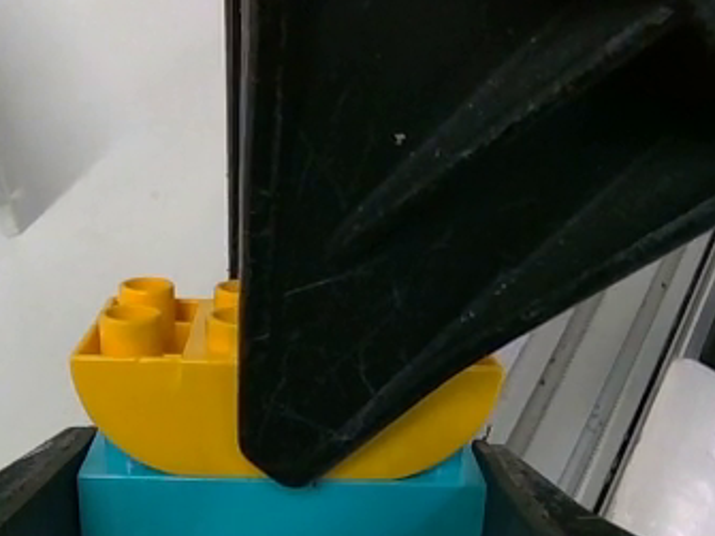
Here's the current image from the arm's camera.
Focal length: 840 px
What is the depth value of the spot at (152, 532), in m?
0.127
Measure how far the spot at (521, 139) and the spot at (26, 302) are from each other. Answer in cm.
32.7
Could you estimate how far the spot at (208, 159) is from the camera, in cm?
44.5
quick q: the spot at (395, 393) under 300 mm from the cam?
Yes
